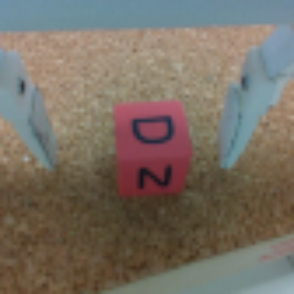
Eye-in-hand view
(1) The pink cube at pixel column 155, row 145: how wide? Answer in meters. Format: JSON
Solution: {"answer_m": 0.033}
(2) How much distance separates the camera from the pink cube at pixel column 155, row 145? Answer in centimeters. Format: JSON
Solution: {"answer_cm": 16.7}
